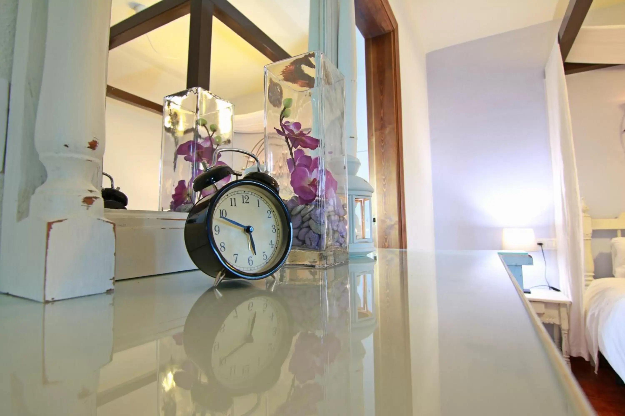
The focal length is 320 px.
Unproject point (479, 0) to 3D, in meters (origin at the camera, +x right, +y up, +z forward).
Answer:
(1.18, 1.47, 2.24)

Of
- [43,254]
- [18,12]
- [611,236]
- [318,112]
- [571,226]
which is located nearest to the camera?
[43,254]

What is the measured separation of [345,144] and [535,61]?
289cm

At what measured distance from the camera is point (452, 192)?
2.82 metres

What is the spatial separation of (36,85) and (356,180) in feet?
2.00

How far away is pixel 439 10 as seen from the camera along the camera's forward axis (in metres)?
2.35

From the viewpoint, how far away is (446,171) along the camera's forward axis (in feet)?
9.39

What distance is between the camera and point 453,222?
2.80 meters

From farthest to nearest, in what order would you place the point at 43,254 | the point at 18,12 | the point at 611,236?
the point at 611,236, the point at 18,12, the point at 43,254

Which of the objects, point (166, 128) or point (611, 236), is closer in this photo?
point (166, 128)

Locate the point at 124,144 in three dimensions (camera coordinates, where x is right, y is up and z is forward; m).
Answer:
(-0.38, 0.13, 0.65)

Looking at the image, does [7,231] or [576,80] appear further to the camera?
[576,80]

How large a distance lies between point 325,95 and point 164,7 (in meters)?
0.55

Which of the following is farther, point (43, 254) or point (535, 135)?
point (535, 135)

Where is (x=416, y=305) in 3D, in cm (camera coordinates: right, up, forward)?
(10, -10, 31)

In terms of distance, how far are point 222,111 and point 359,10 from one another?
1265 millimetres

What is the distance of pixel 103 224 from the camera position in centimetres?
38

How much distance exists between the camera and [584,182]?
257cm

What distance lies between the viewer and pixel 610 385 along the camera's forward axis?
6.40 feet

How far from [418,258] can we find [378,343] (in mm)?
625

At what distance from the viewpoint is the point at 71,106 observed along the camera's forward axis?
0.37 meters

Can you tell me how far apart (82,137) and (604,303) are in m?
2.57

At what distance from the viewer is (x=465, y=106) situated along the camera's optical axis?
9.34 feet
